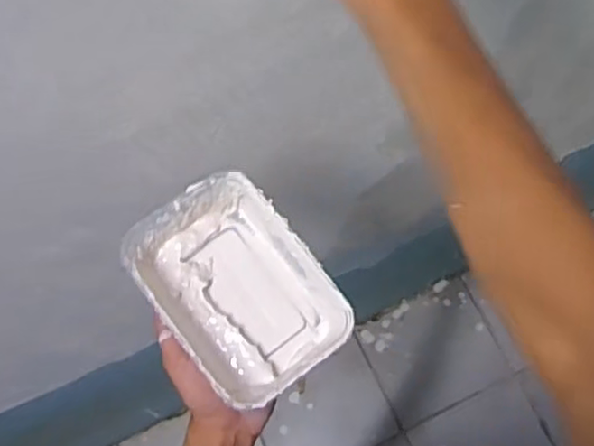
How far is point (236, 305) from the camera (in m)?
0.514
